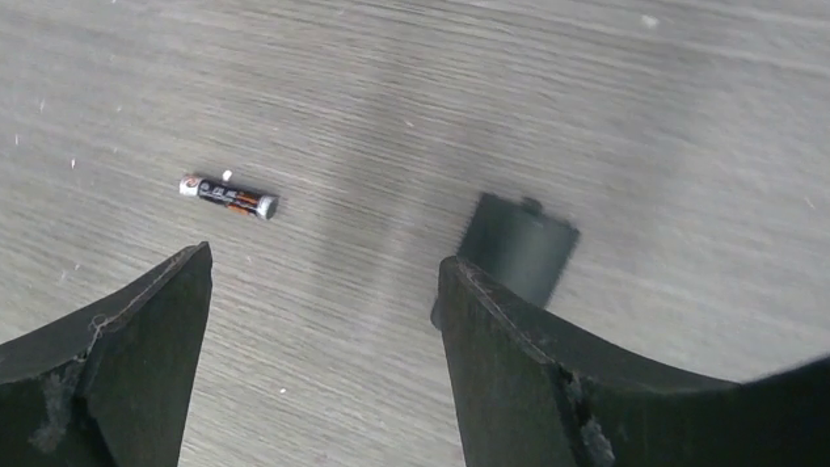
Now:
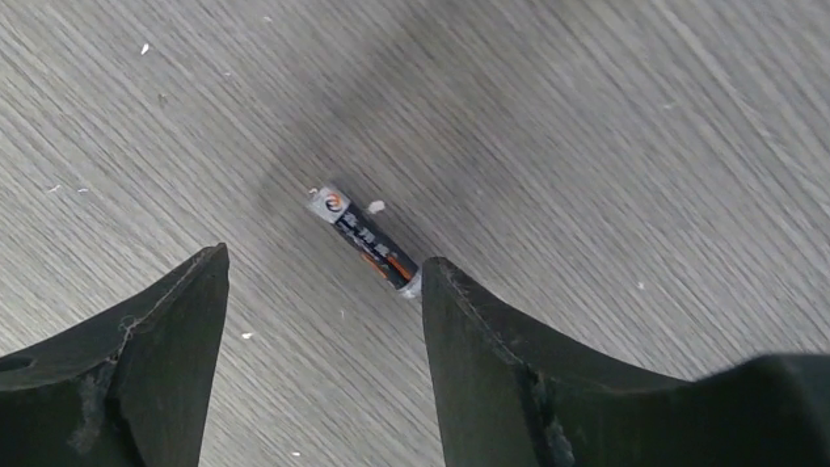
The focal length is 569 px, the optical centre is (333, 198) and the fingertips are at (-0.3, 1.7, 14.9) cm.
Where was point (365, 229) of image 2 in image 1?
[216, 187]
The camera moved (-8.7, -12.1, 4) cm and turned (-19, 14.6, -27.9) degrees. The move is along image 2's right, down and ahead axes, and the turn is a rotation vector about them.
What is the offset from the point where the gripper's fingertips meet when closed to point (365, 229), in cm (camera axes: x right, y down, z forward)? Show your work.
In image 1: (216, 187)
Lens distortion: small
Without the rotation = (216, 187) rotated by (19, -14.6, 27.9) degrees = (114, -118)
Parallax in y = -118 - 229 = -347 px
Pixels from centre = -118 - 198 = -316 px
Depth = (focal length * move down - pixels from centre * move ahead) / parallax = (569 * (-12.1) - (-316) * 4) / (-347) = (-6884.9 - (-1264)) / (-347) = -5620.9 / (-347) = 16.2 cm
Right of the camera = (x - centre x) * depth / focal length = (365 - 333) * 16.2 / 569 = 0.9 cm
Down from the camera = (y - centre y) * depth / focal length = (229 - 198) * 16.2 / 569 = 0.9 cm
Offset = (right, down, depth) - fingertips = (0.9, 0.9, 16.2) - (-0.3, 1.7, 14.9) = (1.2, -0.8, 1.3) cm
Between the fingers? maybe
